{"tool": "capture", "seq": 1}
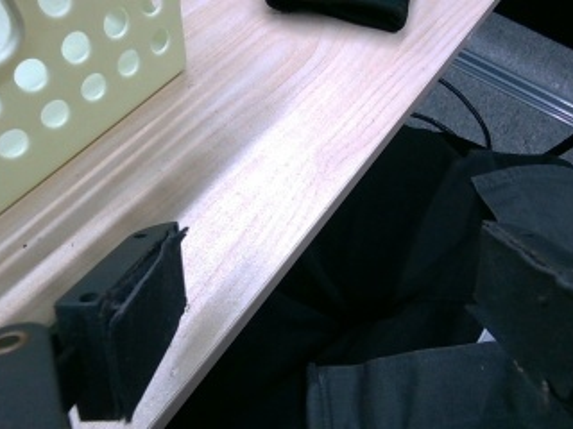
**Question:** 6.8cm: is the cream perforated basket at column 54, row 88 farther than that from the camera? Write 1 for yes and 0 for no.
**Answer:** 1

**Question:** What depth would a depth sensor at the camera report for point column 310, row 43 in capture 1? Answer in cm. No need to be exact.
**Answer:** roughly 18cm

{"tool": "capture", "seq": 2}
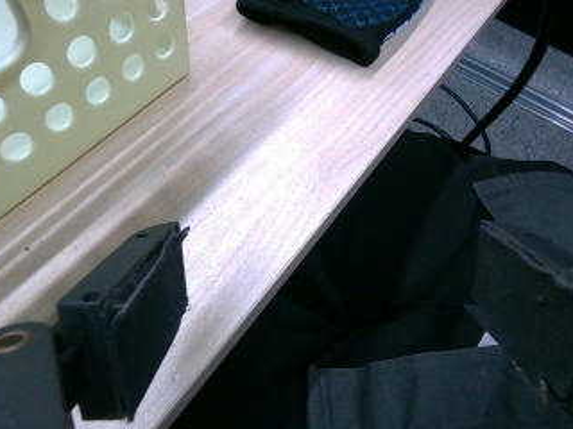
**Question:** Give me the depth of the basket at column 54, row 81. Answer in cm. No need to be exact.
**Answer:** roughly 11cm

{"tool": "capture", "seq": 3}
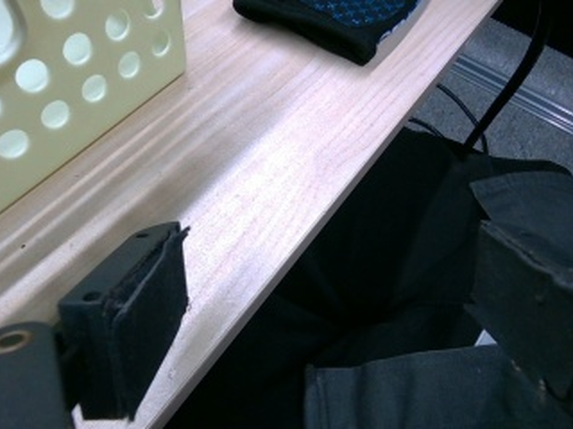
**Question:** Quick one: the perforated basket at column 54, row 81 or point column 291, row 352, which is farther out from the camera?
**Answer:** point column 291, row 352

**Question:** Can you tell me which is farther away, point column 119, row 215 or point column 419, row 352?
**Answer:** point column 419, row 352

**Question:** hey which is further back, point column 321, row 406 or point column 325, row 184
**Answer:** point column 321, row 406

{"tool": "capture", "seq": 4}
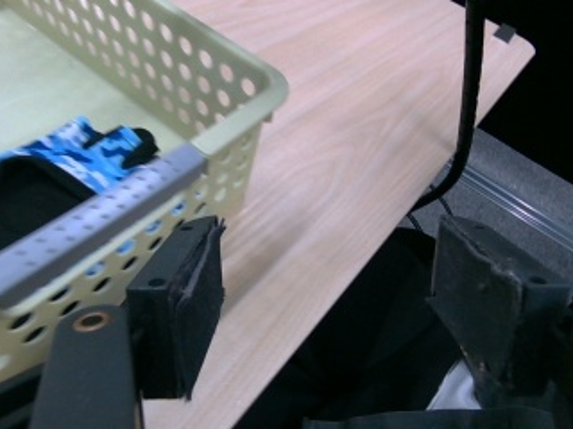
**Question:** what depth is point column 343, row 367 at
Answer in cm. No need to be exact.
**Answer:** roughly 32cm

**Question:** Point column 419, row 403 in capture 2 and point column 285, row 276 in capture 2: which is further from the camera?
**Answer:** point column 419, row 403 in capture 2

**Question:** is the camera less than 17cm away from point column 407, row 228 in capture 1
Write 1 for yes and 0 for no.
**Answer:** 0

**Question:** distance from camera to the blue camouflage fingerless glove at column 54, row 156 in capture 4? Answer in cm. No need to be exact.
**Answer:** roughly 20cm

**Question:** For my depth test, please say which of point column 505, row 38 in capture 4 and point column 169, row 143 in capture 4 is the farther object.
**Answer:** point column 505, row 38 in capture 4

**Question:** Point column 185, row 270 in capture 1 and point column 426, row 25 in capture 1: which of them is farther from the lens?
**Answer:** point column 426, row 25 in capture 1

